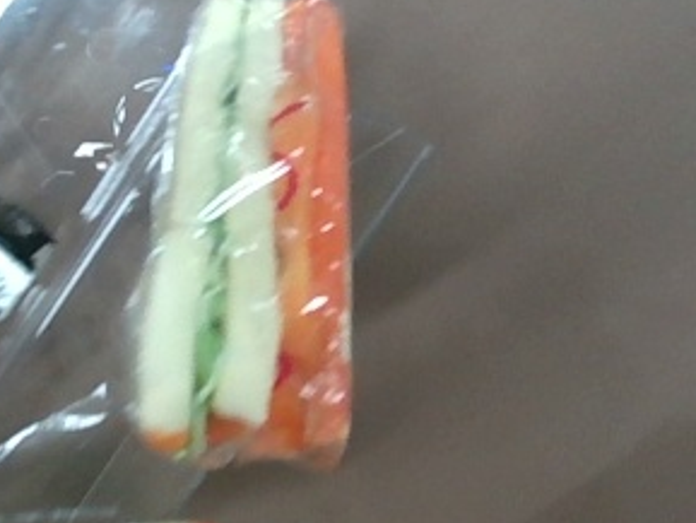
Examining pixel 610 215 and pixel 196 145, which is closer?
pixel 196 145

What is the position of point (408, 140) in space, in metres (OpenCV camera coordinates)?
(0.029, -0.060, 0.457)

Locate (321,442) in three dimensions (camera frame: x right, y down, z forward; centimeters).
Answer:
(-0.8, 5.3, 27.6)

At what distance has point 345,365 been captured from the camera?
0.907ft

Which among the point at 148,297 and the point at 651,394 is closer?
the point at 148,297

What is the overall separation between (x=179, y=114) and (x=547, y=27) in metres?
0.248

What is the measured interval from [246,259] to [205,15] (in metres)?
0.074

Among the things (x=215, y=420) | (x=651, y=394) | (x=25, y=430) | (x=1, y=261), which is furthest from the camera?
(x=651, y=394)

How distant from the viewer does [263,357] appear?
10.38 inches

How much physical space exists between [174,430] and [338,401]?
0.048 meters

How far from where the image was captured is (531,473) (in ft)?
1.651

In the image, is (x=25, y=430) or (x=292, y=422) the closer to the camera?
(x=292, y=422)

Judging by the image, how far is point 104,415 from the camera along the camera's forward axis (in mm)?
459

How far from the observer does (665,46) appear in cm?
46.8

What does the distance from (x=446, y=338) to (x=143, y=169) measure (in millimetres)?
175

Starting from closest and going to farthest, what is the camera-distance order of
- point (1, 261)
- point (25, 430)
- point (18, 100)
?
point (1, 261) → point (18, 100) → point (25, 430)

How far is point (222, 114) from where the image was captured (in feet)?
0.868

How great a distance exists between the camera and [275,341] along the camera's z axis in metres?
0.264

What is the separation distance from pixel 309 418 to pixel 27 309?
22.5cm

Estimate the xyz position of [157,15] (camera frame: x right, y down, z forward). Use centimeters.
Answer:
(-9.0, -11.6, 42.7)

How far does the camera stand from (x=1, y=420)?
451mm

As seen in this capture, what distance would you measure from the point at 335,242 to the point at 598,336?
26.1 centimetres

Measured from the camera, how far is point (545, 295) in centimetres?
48.4
